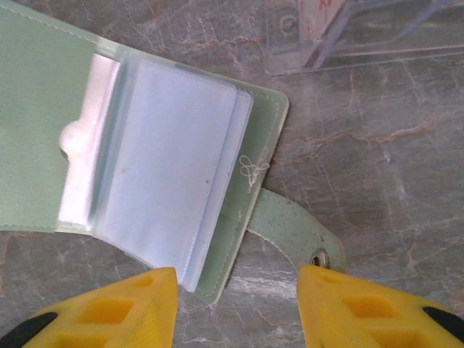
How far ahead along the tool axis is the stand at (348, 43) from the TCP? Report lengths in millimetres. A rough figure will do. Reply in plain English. About 56 mm along the axis.
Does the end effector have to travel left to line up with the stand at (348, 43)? no
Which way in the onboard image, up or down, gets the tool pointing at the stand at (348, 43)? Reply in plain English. Up from the camera's view.
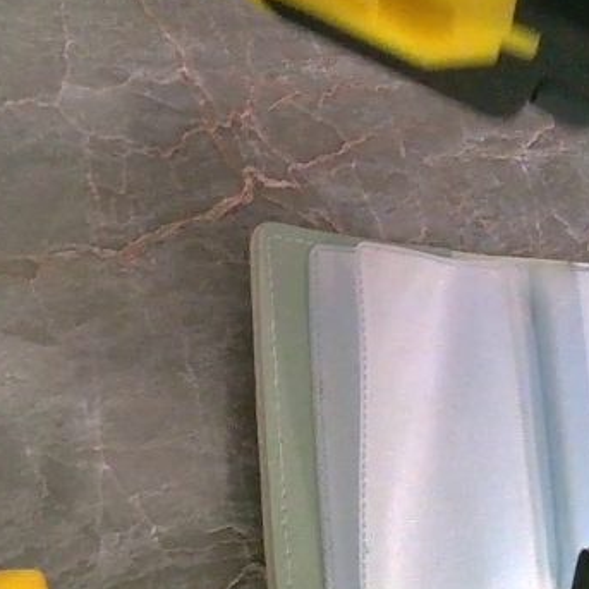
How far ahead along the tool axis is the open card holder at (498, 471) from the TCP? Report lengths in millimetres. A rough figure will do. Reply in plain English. About 69 mm along the axis.
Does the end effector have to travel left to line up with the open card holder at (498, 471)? no
